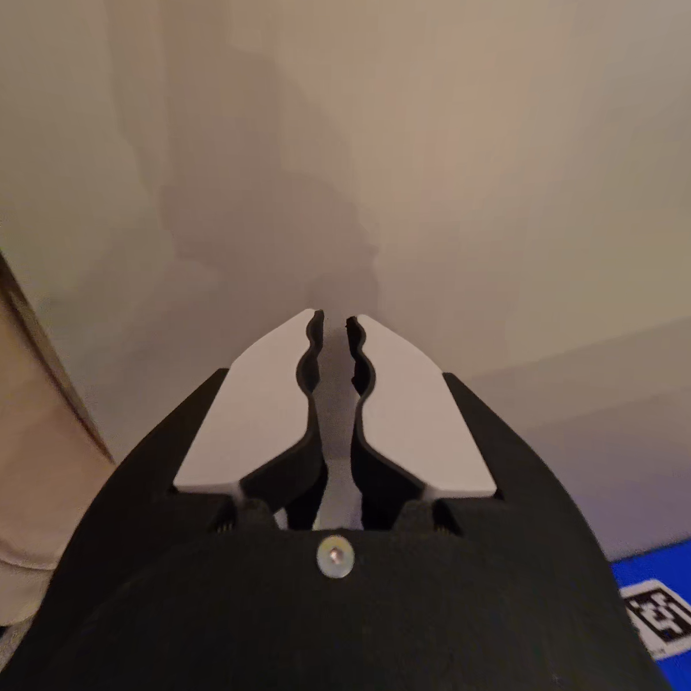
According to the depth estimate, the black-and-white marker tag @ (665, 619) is 152 millimeters from the camera.
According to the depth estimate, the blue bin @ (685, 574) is 170 millimeters from the camera.
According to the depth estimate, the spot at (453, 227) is 155 millimeters from the camera.
